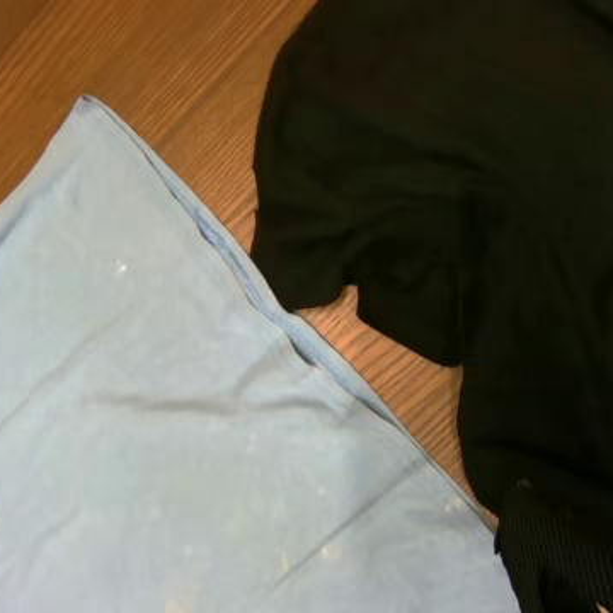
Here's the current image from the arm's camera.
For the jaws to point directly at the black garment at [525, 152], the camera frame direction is up.
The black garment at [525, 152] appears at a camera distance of 35.3 cm.
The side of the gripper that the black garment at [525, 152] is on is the right.
